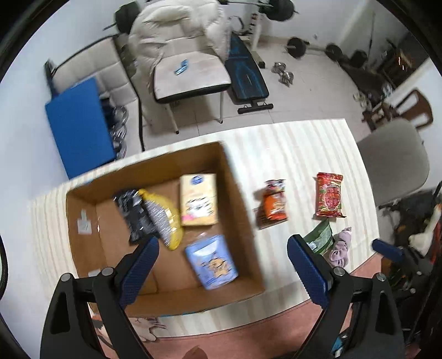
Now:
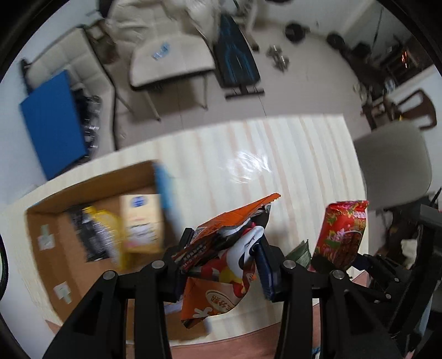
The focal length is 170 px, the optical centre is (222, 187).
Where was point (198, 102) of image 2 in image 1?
[213, 116]
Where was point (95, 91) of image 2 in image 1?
[120, 101]
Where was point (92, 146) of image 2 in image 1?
[120, 151]
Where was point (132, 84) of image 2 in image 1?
[156, 96]
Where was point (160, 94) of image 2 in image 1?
[177, 109]
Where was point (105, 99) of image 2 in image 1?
[131, 108]
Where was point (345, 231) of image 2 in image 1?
moved
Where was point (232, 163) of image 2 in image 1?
[264, 156]
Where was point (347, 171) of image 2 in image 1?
[352, 163]
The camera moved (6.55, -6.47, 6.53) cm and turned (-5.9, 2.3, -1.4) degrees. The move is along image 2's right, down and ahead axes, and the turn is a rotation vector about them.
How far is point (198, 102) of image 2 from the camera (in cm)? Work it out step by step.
Same point in image 1: (213, 116)
Lens distortion: too large to triangulate
Estimated depth: about 103.0 cm
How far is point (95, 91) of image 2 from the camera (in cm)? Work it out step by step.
Same point in image 1: (120, 101)
Lens distortion: too large to triangulate
Estimated depth: about 53.4 cm
